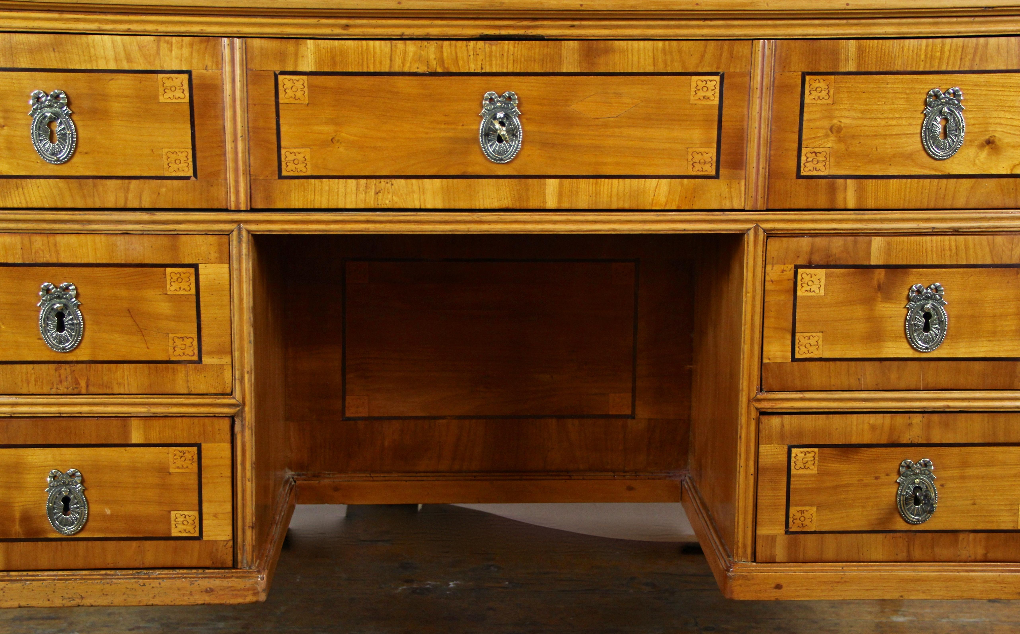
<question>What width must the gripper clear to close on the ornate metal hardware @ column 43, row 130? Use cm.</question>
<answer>4.5 centimetres.</answer>
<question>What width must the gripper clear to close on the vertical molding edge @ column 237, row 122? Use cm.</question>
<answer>2.4 centimetres.</answer>
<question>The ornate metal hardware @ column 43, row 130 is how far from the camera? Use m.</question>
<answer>1.157 metres.</answer>
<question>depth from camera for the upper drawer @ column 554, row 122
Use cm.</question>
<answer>118.6 centimetres.</answer>
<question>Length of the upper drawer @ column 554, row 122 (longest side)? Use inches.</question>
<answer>20.6 inches.</answer>
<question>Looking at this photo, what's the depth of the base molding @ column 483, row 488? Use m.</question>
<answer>1.581 metres.</answer>
